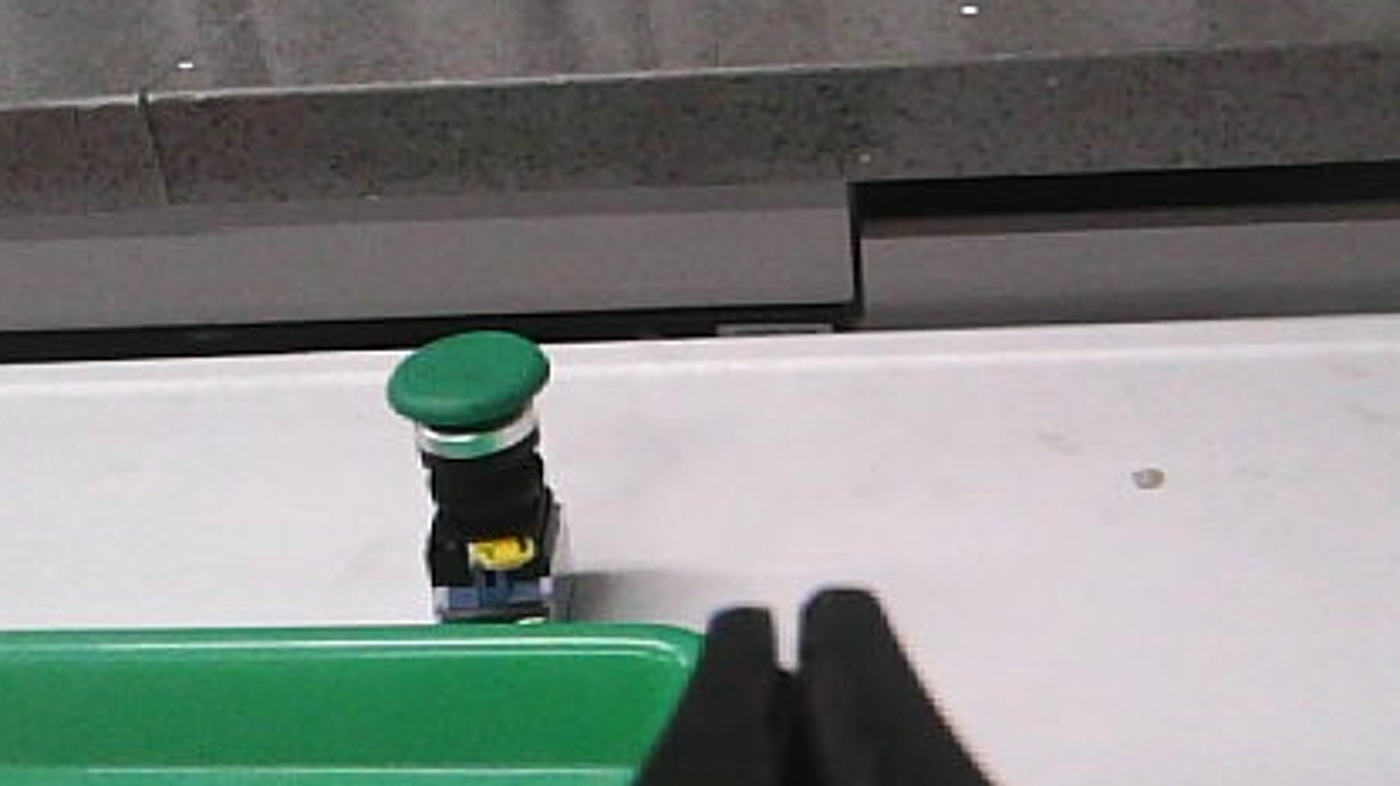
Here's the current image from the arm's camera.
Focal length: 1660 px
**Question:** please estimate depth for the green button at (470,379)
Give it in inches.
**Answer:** 15.4

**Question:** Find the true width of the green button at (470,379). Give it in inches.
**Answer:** 1.4

